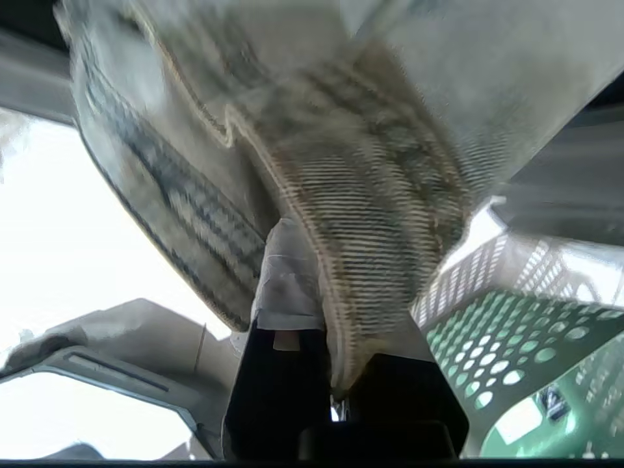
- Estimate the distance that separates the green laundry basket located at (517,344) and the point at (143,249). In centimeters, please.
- 56.1 centimeters.
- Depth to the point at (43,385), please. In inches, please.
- 17.6 inches.
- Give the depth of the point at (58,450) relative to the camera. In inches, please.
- 17.7 inches.
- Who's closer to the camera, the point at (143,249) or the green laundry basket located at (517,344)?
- The green laundry basket located at (517,344).
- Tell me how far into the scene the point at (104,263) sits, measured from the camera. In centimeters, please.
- 68.0 centimeters.
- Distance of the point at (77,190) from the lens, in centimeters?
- 67.0 centimeters.
